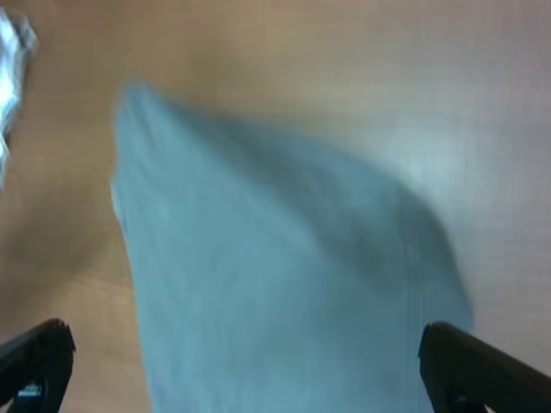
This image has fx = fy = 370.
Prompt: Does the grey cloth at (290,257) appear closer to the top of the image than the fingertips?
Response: yes

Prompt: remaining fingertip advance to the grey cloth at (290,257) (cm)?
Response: roughly 24.4 centimetres

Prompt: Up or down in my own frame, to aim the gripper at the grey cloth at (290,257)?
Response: down

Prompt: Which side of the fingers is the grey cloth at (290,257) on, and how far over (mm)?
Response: right 43 millimetres

